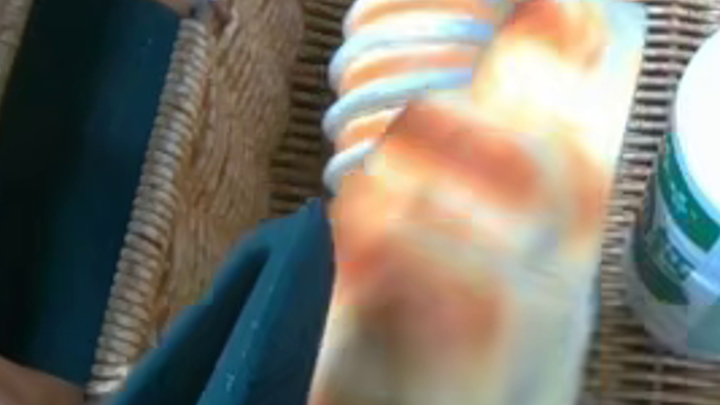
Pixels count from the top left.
Q1. The spot at 66,9 is it farther from camera than the spot at 295,249?
A1. Yep

Q2. Is the gap between the camera and the spot at 136,244 smaller than 100 mm?
A2. Nope

Q3. What is the true 3D distance from the spot at 163,276 to the spot at 284,203? Answer in a sentence.
A3. My estimate is 69 mm.

Q4. Find the depth of the spot at 284,203. Tell me briefly.
A4. Close to 269 mm.

Q5. From the camera, how far is the spot at 163,276? Answer in a sentence.
A5. The spot at 163,276 sits about 206 mm away.

Q6. Which is the far one, the spot at 165,128 or the spot at 548,71? Answer in a sentence.
A6. The spot at 165,128 is further.

